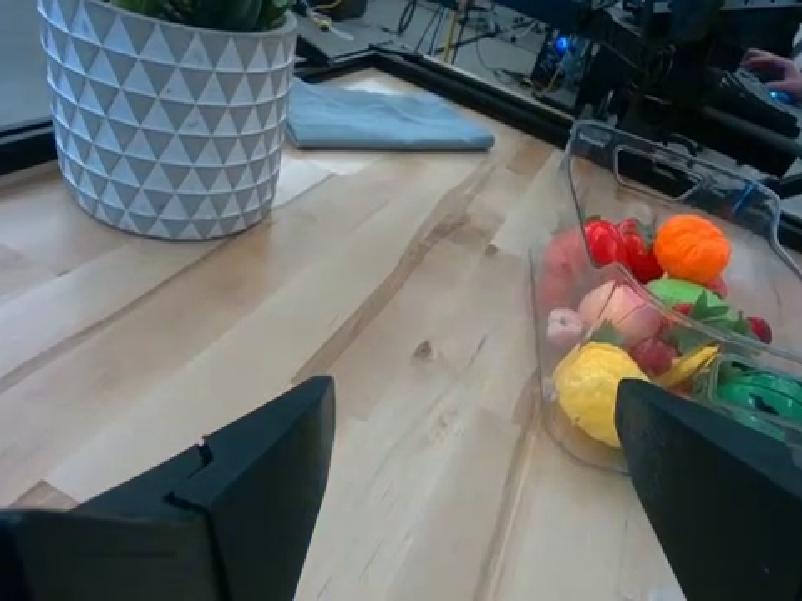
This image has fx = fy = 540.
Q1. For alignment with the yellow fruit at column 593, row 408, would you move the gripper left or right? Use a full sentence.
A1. Horizontally, the yellow fruit at column 593, row 408 is offset from the gripper to the right.

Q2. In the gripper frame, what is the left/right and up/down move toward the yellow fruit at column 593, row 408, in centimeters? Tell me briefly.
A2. Move 6.9 cm right and 8.0 cm down.

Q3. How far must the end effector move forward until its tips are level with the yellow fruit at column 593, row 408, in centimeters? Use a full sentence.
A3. The approach-axis offset between the TCP and the yellow fruit at column 593, row 408 is 13.2 cm.

